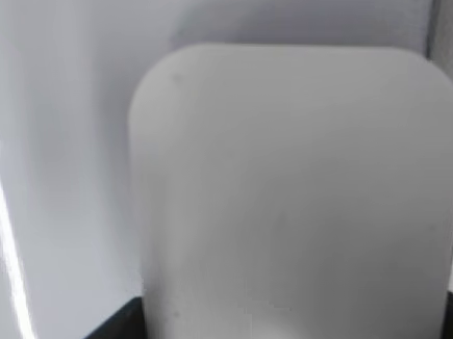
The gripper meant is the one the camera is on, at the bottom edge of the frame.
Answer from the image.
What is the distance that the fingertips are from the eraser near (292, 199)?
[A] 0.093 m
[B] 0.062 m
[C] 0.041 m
[C]

